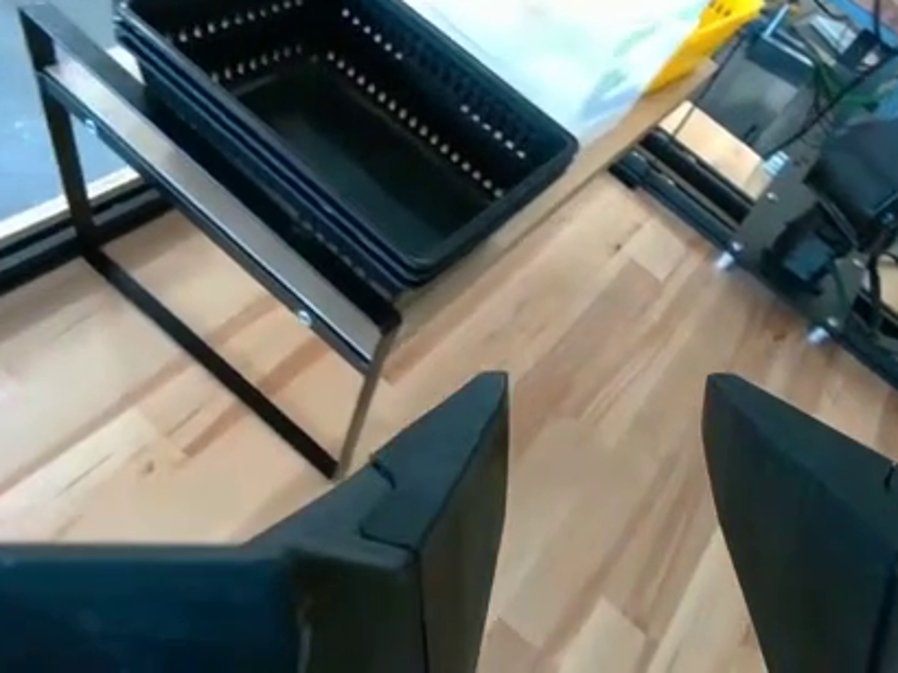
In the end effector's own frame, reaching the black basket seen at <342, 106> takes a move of 116 mm to the left, 19 mm up and 261 mm forward.
